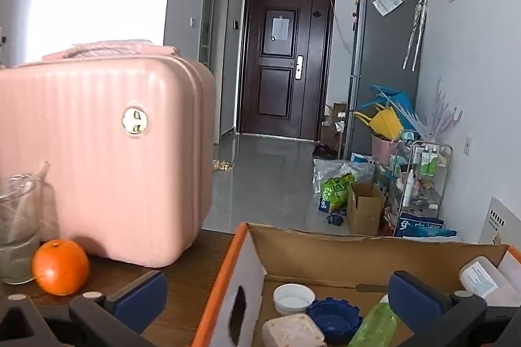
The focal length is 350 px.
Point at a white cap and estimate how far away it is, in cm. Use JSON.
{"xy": [292, 297], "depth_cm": 33.9}
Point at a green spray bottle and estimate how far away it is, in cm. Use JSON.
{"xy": [368, 336], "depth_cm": 27.3}
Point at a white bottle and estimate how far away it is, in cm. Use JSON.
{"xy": [482, 280], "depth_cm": 30.7}
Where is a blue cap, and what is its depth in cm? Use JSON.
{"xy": [333, 315], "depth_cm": 31.4}
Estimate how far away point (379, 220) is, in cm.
214.7
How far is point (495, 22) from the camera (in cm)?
125.8
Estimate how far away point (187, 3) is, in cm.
261.6
